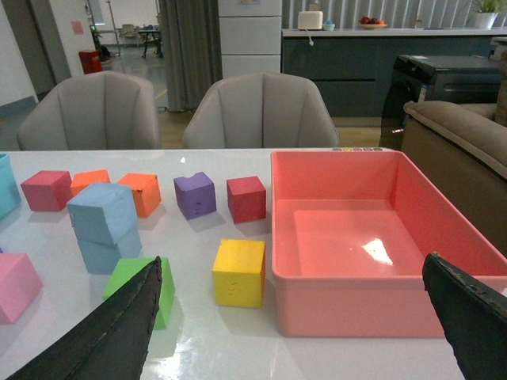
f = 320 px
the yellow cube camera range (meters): 0.376
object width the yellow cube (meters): 0.062
